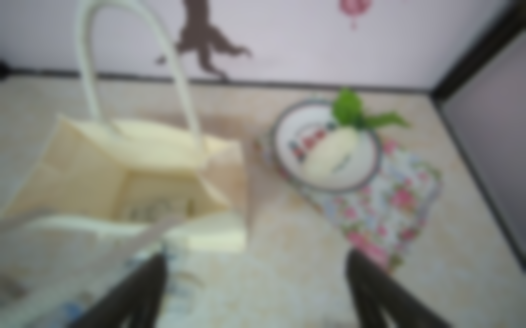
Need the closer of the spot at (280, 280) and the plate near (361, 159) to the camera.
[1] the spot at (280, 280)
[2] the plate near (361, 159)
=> [1] the spot at (280, 280)
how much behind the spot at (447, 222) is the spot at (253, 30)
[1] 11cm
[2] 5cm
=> [1] 11cm
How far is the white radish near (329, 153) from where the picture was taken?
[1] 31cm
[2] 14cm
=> [1] 31cm
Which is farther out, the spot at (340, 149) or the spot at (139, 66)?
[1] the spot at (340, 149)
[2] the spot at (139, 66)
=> [2] the spot at (139, 66)
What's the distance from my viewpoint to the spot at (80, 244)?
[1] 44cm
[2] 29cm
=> [2] 29cm
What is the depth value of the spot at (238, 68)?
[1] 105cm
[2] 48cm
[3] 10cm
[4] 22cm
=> [2] 48cm
